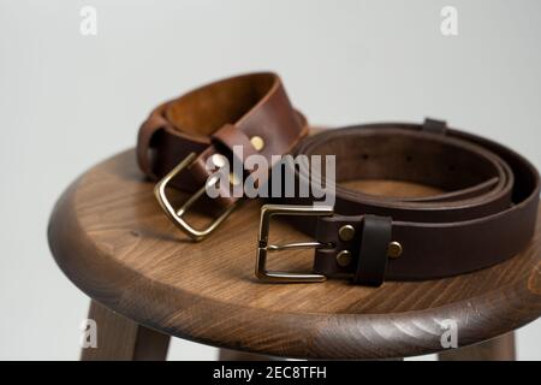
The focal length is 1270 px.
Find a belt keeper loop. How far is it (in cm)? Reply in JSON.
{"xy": [373, 250], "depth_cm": 74.0}
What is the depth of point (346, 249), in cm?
74.5
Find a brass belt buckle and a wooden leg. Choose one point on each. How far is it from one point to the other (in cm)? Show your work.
Brass belt buckle: at (186, 205), depth ≈ 83.1 cm
Wooden leg: at (123, 339), depth ≈ 83.8 cm
Offset across the image ≈ 9.8 cm
Depth offset = 83.8 − 83.1 = 0.7 cm
Distance = √(offset across the image² + depth offset²) = √(9.8² + 0.7²) = 9.8 cm
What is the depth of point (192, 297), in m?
0.742
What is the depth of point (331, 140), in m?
0.902
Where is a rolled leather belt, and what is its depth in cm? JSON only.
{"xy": [215, 137], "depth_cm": 82.2}
